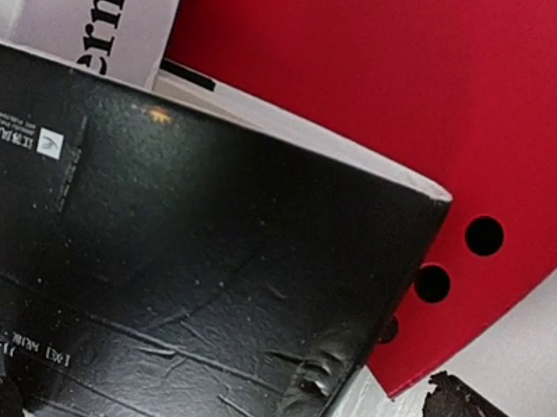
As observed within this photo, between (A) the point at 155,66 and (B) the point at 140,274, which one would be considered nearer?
(B) the point at 140,274

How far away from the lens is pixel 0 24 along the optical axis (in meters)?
0.076

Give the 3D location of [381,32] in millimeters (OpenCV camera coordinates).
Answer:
(23, -37, 95)

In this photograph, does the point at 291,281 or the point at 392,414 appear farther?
the point at 392,414

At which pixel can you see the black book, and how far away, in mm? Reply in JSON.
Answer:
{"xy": [74, 258], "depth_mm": 78}

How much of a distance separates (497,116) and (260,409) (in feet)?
0.241

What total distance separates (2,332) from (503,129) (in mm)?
108

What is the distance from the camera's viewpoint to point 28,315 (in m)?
0.082

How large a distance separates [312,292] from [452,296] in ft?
0.114

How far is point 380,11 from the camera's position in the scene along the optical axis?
0.094m

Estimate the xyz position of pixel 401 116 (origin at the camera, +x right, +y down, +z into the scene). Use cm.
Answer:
(2.6, -1.9, 9.5)

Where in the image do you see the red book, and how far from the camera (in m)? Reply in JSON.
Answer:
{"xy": [465, 50], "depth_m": 0.088}

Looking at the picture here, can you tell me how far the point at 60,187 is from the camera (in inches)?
2.94

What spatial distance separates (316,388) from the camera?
0.282 feet

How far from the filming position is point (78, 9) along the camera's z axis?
0.082 meters

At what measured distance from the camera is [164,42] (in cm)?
9.9

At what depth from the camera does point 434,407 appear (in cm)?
10.1

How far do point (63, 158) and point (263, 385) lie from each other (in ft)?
0.179

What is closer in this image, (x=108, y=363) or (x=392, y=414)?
(x=108, y=363)
